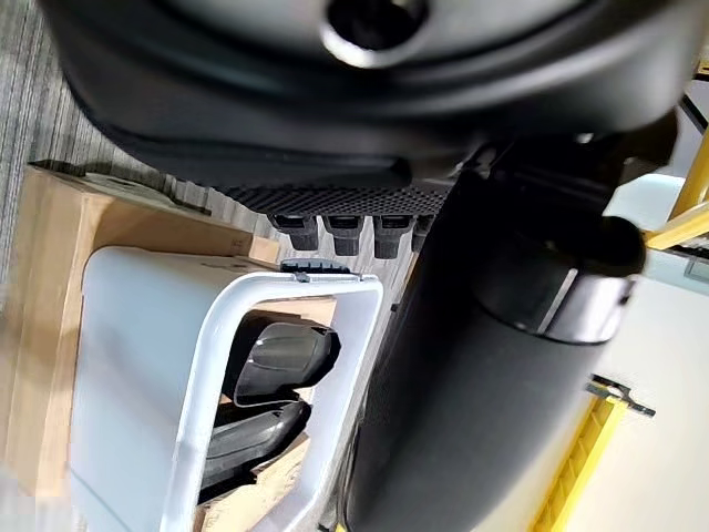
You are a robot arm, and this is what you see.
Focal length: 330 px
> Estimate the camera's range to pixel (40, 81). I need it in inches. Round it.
20 in
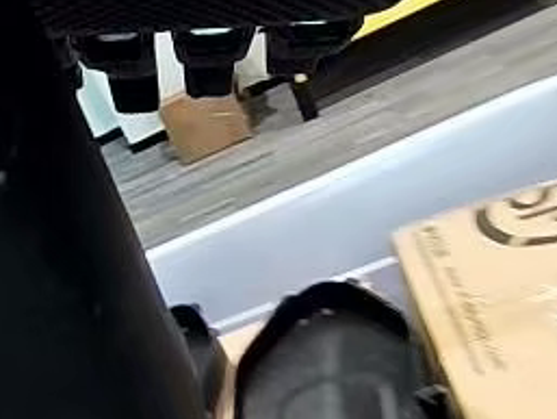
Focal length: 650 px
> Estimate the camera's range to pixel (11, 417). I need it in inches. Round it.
2 in
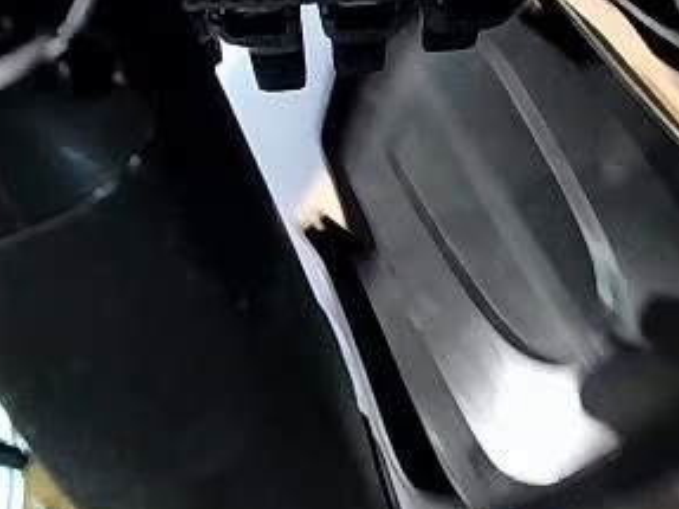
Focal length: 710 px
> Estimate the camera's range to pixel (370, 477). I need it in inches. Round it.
3 in
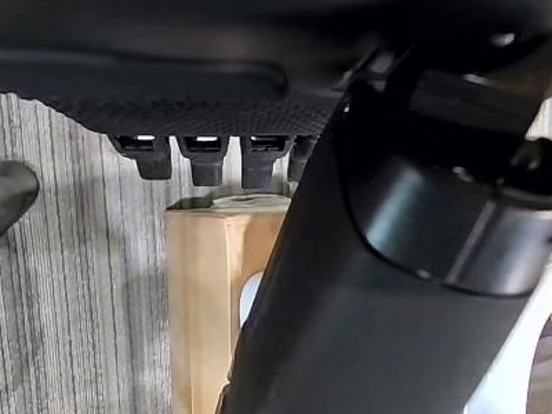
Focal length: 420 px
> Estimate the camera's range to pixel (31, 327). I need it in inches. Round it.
20 in
